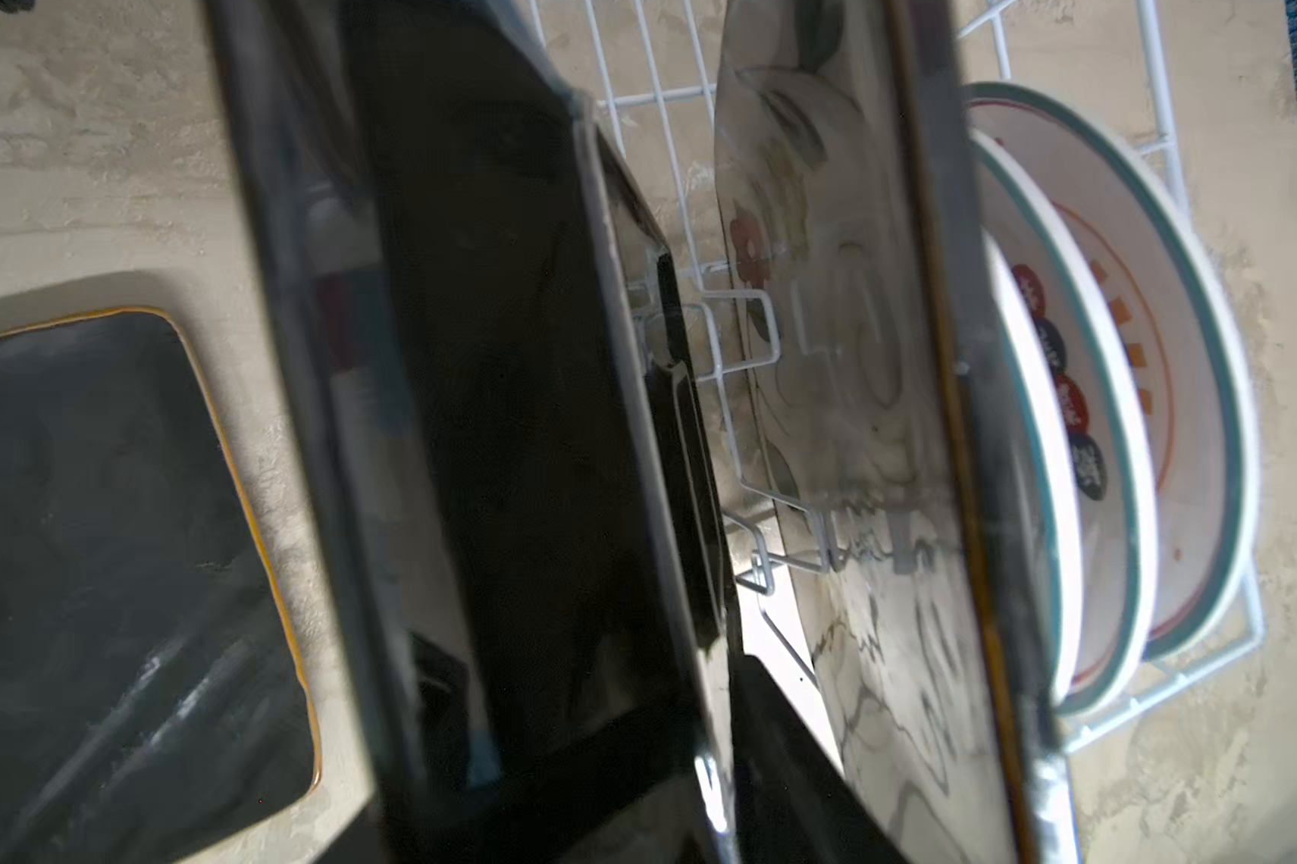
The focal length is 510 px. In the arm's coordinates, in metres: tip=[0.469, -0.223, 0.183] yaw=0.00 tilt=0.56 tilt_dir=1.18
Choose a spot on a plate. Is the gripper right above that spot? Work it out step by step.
Plate: pixel (1076, 335)
Spot straight below the gripper: (534, 526)
Error right in the image ~ 0.092 m
Error up in the image ~ 0.062 m
Image right, in the arm's axes = (cos(yaw), sin(yaw)) = (cos(0.00), sin(0.00)) = (1.000, 0.000)
Image up, in the arm's axes = (-sin(yaw), cos(yaw)) = (0.000, 1.000)
Move = error right * image right + error up * image up = 0.092 * (1.000, 0.000) + 0.062 * (0.000, 1.000) = (0.092, 0.062) m
Goal = tip + move = (0.469, -0.223) + (0.092, 0.062) = (0.561, -0.161) m
Length of the move = sqrt(0.092**2 + 0.062**2) = 0.111 m
Lined up (within 0.02 m)? 0.111 >= 0.02, so no
